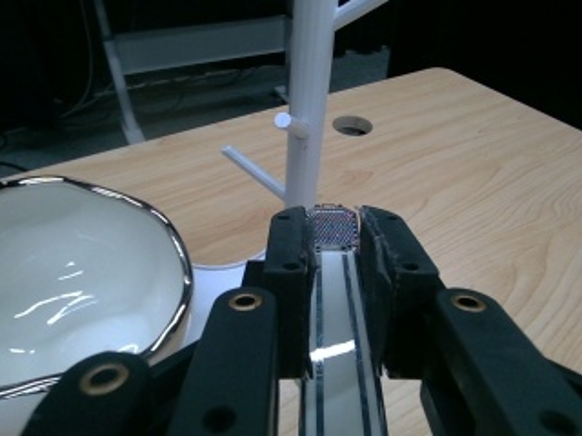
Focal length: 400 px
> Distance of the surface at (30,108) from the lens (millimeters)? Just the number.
1390
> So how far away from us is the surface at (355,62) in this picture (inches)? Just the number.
89.8
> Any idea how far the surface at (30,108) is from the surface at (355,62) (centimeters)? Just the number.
165.9
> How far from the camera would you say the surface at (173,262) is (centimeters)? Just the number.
23.1
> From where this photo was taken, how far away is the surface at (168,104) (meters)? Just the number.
1.803
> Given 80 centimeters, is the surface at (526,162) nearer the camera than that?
Yes
